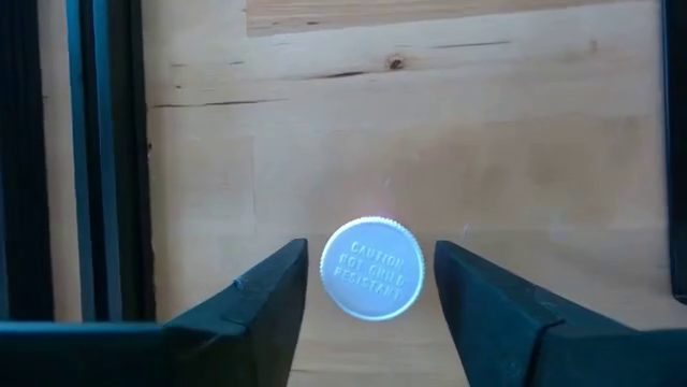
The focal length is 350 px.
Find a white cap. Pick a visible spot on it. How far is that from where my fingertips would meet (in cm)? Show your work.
Where the fingertips would meet: at (378, 257), depth ≈ 11.0 cm
White cap: at (373, 270), depth ≈ 9.4 cm
Ahead = object depth − fingertip depth = 9.4 − 11.0 = -1.6 cm
Right of the fingertips ≈ -0.3 cm
Down from the fingertips ≈ 0.1 cm
Distance = √(ahead² + right² + down²) = √((-1.6)² + (-0.3)² + 0.1²) = 1.6 cm
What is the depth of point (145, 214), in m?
0.160
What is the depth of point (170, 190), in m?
0.168
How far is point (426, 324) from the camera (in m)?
0.154
